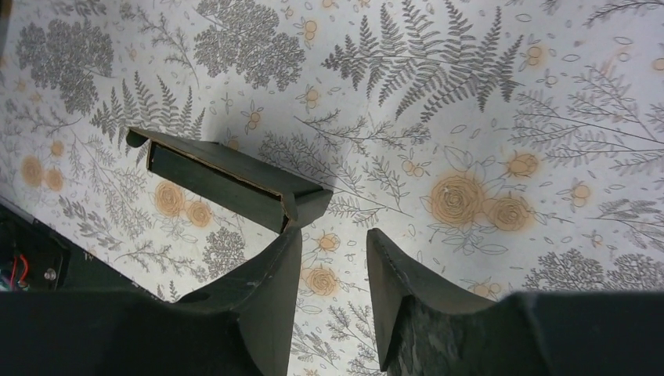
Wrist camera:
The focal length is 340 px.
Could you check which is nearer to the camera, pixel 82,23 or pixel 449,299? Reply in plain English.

Out of pixel 82,23 and pixel 449,299, closest to the camera is pixel 449,299.

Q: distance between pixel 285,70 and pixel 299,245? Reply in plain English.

A straight line from pixel 285,70 to pixel 299,245 would be 21.9 centimeters long.

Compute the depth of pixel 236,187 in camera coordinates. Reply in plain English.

Pixel 236,187 sits 24.2 centimeters from the camera.

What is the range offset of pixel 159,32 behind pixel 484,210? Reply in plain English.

From the camera, pixel 159,32 is more distant than pixel 484,210 by 7.5 centimeters.

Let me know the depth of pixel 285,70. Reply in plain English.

From the viewpoint of this photo, pixel 285,70 is 30.9 centimeters away.

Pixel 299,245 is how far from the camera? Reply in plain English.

Pixel 299,245 is at a depth of 13.8 centimeters.

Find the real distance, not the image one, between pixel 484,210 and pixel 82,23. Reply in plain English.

A string stretched from pixel 484,210 to pixel 82,23 would measure 46.3 centimeters.

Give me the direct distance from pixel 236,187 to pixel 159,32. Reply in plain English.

From pixel 236,187 to pixel 159,32 it is 22.2 centimeters.

